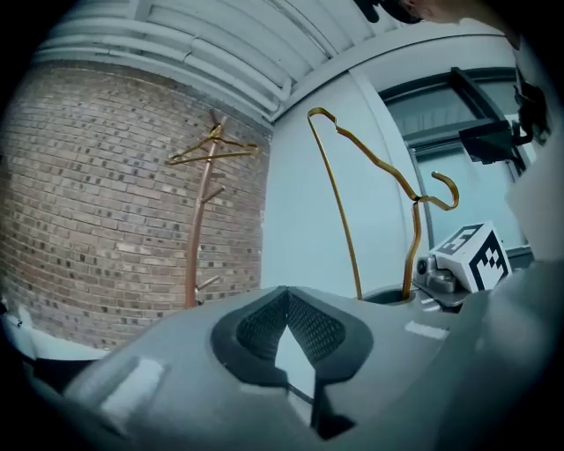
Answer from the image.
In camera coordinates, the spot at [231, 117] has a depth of 103.1 centimeters.
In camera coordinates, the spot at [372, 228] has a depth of 54.7 centimeters.
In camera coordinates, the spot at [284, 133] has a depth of 122.9 centimeters.
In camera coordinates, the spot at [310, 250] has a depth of 78.2 centimeters.
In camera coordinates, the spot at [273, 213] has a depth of 111.1 centimeters.
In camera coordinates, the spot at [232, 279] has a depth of 93.2 centimeters.
